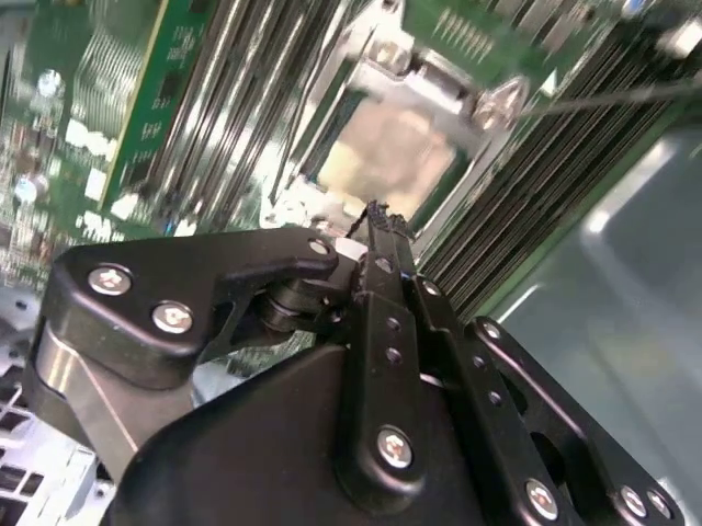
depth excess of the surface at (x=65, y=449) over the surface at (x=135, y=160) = 2.9 inches
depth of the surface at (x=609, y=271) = 6.7 inches
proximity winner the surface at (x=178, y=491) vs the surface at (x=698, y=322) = the surface at (x=178, y=491)
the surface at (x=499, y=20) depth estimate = 5.8 inches
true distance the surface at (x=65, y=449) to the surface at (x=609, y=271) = 10.8 inches
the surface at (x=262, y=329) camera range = 4.2 inches
